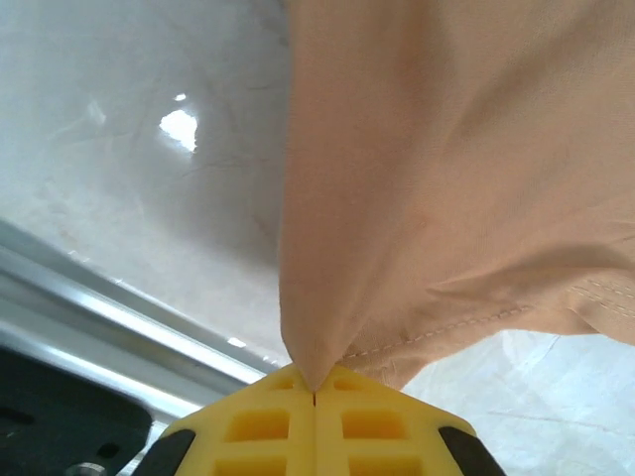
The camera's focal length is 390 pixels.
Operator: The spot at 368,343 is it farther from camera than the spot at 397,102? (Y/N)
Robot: Y
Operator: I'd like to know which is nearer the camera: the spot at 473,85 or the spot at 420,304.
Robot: the spot at 473,85
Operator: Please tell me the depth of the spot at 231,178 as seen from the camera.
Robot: 95 mm
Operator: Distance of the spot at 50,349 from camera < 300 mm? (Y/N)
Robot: Y
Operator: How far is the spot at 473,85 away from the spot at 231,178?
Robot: 59 mm
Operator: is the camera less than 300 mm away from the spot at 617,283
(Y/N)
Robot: Y
